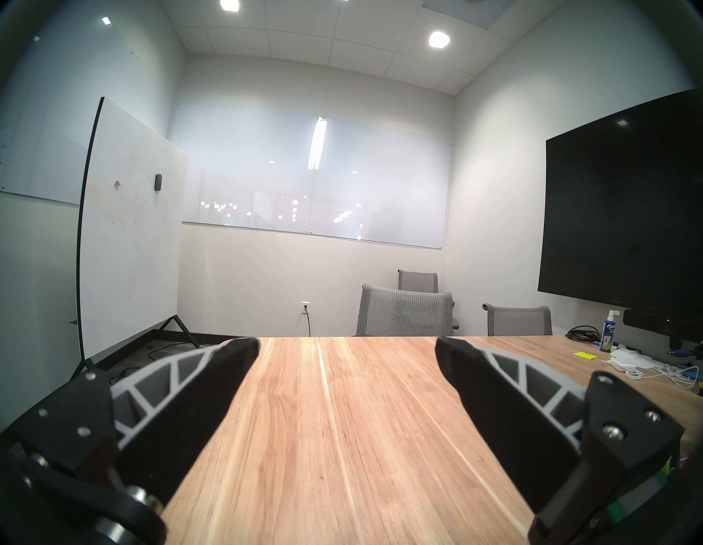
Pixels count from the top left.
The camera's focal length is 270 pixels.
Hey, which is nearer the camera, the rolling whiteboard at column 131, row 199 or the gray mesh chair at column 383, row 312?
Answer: The gray mesh chair.
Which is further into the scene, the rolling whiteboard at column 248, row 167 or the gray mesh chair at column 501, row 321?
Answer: The rolling whiteboard.
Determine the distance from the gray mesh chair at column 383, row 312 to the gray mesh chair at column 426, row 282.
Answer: 66.4 inches.
